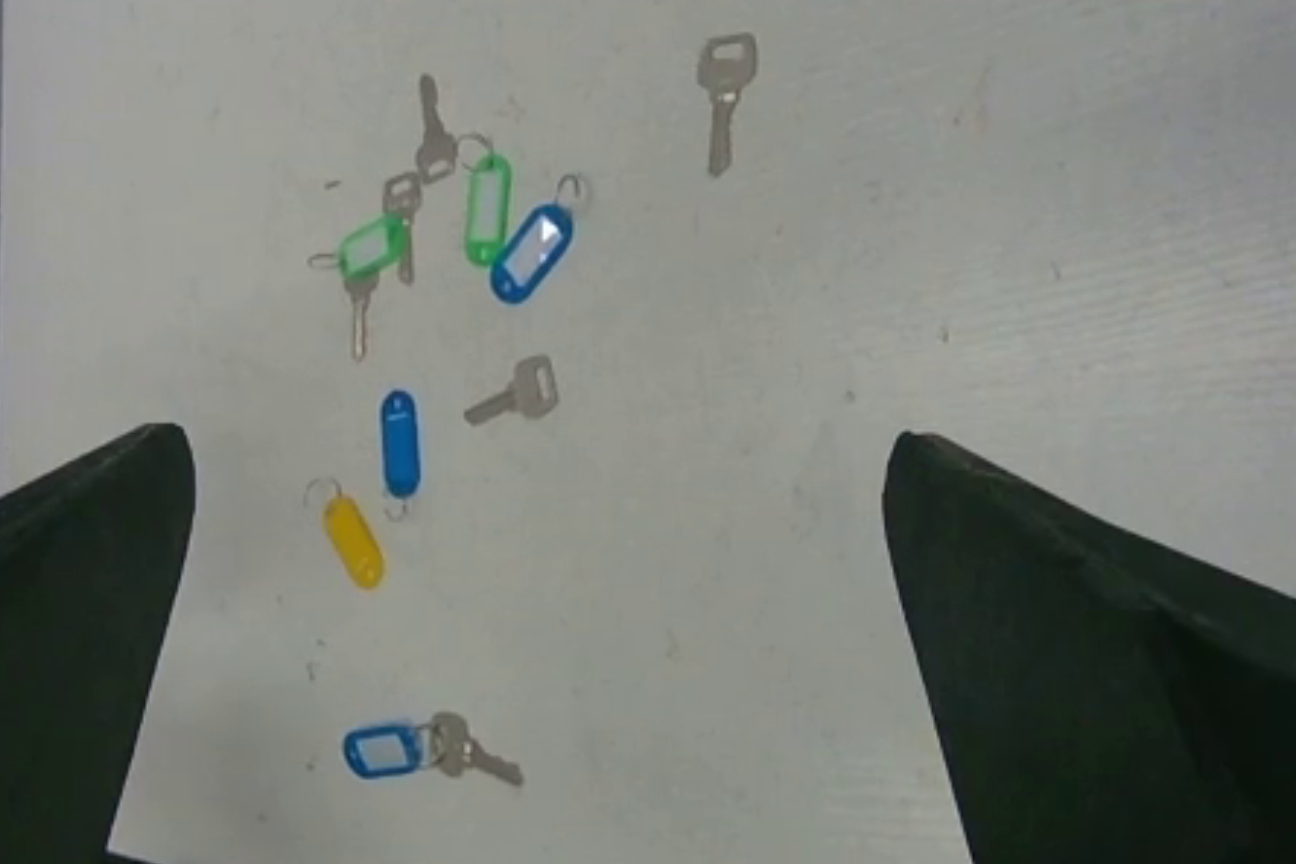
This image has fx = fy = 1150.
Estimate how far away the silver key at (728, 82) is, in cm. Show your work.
True size ≈ 5.0 cm
Opposite edges: (728, 36), (728, 167)
Size in the image = 167 − 36 = 131 px
Depth = focal length × true size ÷ size in the image = 1150 × 5.0 ÷ 131 = 43.9 cm
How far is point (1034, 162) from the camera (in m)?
0.347
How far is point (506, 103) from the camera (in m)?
0.501
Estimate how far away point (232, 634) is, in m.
0.599
